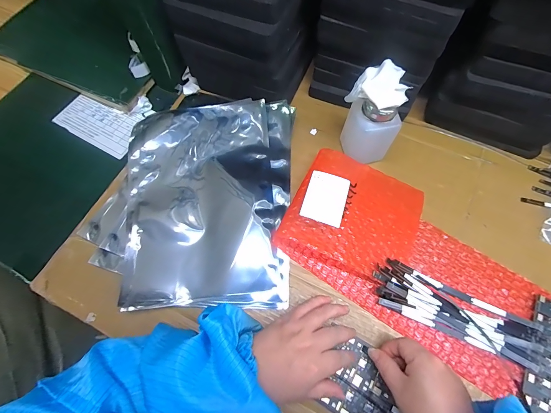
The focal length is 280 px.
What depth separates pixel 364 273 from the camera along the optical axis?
1.069 feet

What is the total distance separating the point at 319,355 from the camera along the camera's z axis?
0.277 m

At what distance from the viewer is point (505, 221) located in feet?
1.218

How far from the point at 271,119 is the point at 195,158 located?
0.417ft

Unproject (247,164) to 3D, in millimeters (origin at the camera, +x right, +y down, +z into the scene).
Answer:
(-40, -60, 403)

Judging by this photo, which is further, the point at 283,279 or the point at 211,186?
the point at 211,186

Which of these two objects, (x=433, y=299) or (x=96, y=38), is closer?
(x=433, y=299)

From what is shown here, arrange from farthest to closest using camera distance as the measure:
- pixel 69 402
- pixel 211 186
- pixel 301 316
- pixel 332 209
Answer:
pixel 211 186 > pixel 332 209 > pixel 301 316 > pixel 69 402

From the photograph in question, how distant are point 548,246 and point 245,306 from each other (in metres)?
0.387

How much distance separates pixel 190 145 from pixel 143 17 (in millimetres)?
169

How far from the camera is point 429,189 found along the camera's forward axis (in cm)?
38.9

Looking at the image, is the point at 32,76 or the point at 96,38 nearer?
the point at 32,76

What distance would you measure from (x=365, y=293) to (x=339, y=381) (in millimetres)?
101

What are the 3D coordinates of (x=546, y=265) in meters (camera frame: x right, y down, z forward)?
(0.338, 0.074, 0.347)

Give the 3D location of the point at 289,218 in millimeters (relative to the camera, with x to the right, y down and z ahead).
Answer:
(17, 15, 340)

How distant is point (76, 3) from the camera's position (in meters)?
0.567

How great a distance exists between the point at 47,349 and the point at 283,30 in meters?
0.637

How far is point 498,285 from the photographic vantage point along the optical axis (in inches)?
13.26

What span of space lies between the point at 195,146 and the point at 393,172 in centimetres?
28.9

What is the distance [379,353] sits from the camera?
0.295 meters

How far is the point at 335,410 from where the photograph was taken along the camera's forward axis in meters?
0.296

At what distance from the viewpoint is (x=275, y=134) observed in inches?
16.40

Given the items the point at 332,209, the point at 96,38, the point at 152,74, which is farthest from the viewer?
the point at 96,38
